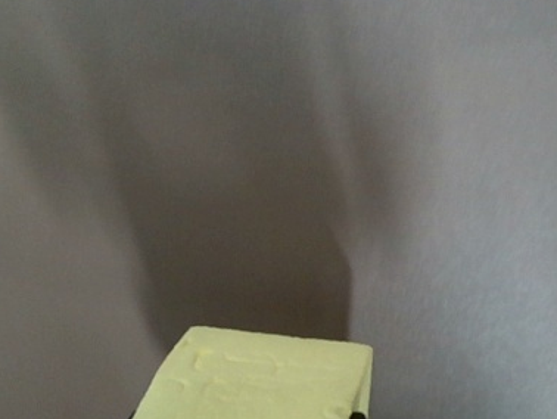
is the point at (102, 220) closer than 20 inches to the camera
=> Yep.
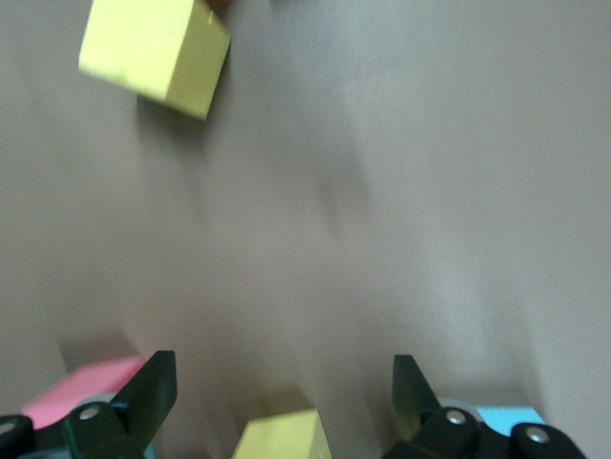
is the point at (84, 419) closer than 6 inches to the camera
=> Yep.
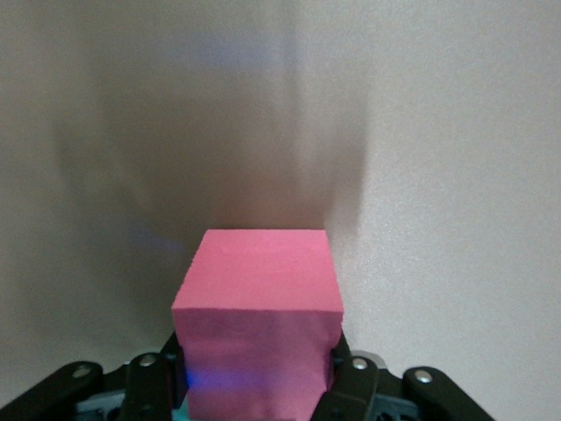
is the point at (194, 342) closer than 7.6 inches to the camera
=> Yep.
